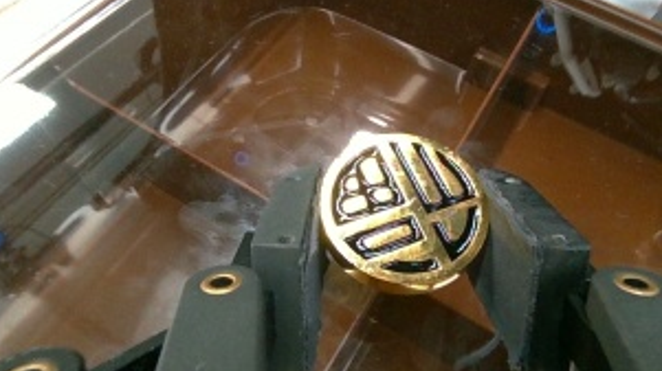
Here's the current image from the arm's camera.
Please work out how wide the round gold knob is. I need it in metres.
0.031 m

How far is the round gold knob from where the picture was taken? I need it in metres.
0.093 m

